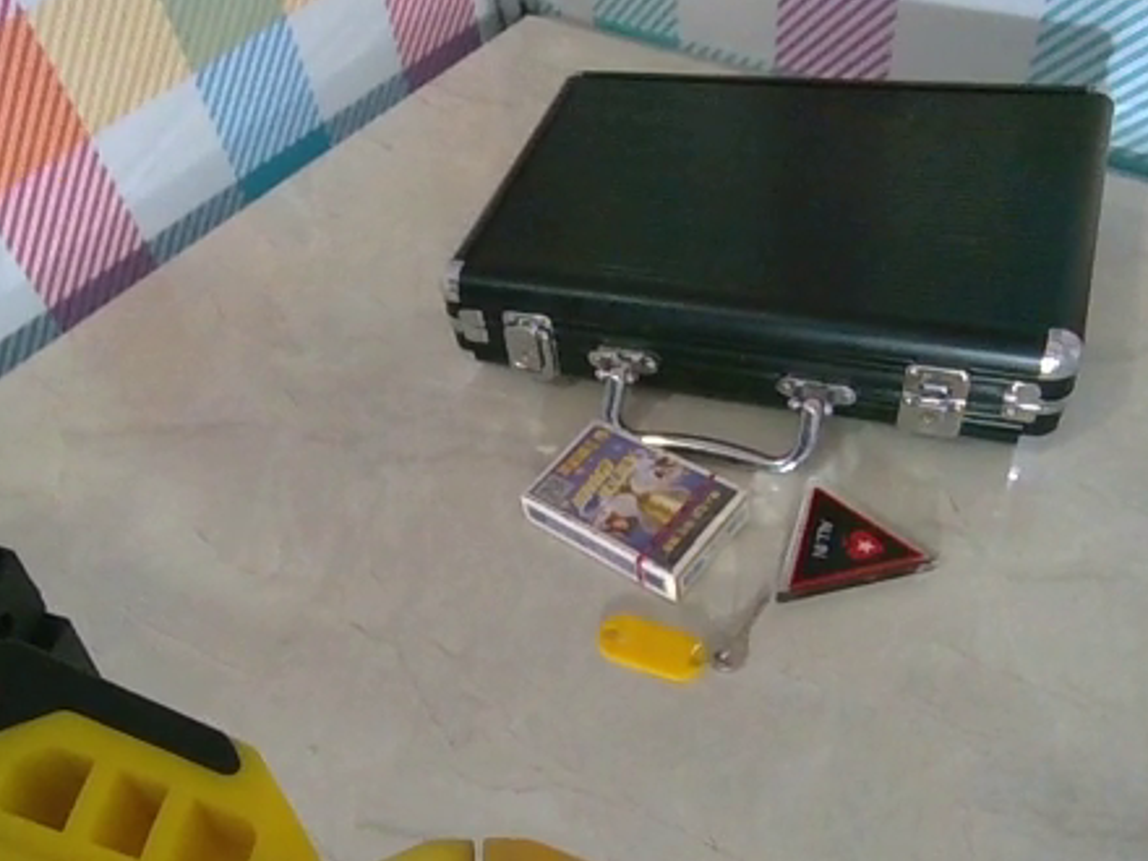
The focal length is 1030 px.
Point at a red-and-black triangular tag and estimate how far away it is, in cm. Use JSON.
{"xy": [836, 549], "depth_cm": 44.6}
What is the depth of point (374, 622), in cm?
48.1
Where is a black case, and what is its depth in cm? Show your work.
Location: (750, 236)
Edge pixels: (476, 225), (1088, 267)
Size in the image = sqrt((1088 - 476)**2 + (267 - 225)**2) = 613 px
Physical size ~ 28.8 cm
Distance = focal length * physical size / size in the image = 1030 * 28.8 / 613 = 48.4 cm
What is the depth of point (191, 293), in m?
0.68
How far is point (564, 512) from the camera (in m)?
0.47
